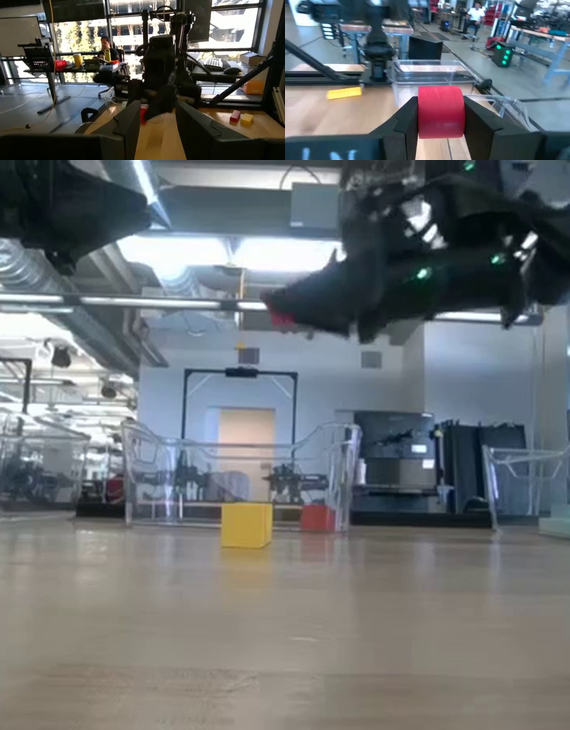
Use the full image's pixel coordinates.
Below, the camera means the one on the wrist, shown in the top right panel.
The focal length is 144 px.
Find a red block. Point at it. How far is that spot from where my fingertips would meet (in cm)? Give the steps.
Where the fingertips would meet: at (440, 103), depth ≈ 10.9 cm
Red block: at (441, 111), depth ≈ 8.9 cm
Forward = object depth − fingertip depth = 8.9 − 10.9 = -2.0 cm
Right of the fingertips ≈ -0.2 cm
Down from the fingertips ≈ 0.2 cm
Straight-line distance = √(forward² + right² + down²) = √((-2.0)² + (-0.2)² + 0.2²) = 2.0 cm
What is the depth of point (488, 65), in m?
3.049
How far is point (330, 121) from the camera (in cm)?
33.8
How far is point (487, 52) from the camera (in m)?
3.802
